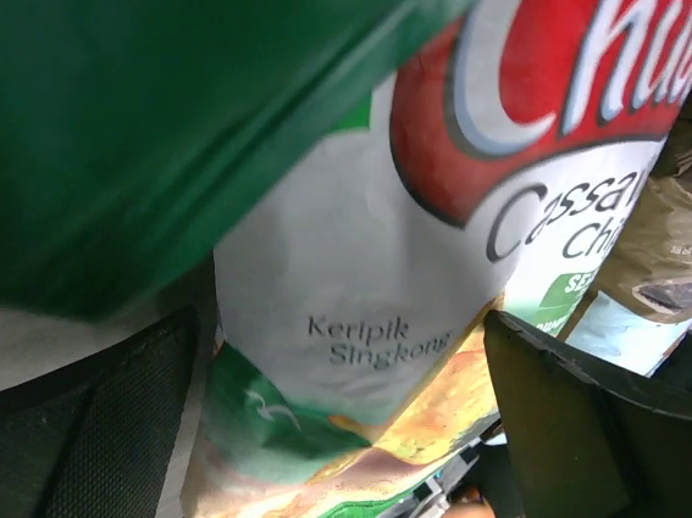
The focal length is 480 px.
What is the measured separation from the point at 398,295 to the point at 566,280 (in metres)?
0.08

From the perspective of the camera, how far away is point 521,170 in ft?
0.28

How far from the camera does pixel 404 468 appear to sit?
0.19m

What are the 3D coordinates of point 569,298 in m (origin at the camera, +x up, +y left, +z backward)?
(-0.013, -0.073, -0.154)

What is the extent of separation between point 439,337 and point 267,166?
0.06 metres

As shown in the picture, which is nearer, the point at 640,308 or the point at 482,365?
the point at 482,365

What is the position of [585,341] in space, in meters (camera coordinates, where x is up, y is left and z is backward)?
(-0.045, -0.129, -0.255)

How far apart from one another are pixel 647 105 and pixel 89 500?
134 mm

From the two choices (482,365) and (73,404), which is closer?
(73,404)

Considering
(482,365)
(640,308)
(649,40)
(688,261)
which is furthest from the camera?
(640,308)

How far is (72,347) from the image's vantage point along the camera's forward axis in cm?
13.4

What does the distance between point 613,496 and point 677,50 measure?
90 mm

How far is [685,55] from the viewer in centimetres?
10.2

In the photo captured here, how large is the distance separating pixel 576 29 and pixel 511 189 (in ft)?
0.09

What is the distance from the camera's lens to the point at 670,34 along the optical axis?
0.09m

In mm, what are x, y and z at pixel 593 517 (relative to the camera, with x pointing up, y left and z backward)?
(-42, -40, -77)

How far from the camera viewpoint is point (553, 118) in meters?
0.08

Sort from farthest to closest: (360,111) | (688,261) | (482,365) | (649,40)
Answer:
(688,261), (482,365), (649,40), (360,111)

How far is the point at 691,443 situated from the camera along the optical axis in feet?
0.18

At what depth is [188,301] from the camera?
149 millimetres

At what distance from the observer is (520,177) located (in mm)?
88

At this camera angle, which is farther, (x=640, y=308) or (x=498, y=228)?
(x=640, y=308)

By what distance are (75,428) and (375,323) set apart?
0.172ft
